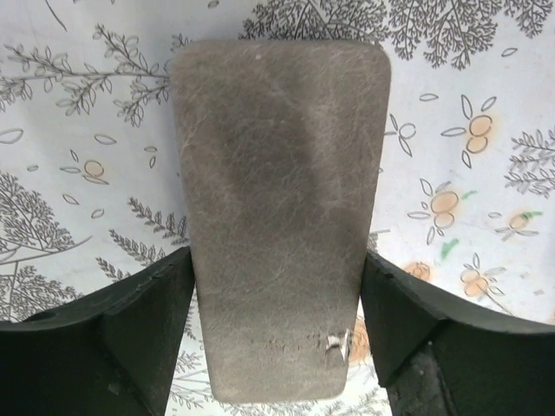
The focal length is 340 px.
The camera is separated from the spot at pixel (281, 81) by 4.1 inches.
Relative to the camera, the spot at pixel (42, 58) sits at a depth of 4.7 inches.
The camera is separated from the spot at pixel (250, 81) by 4.1 inches.
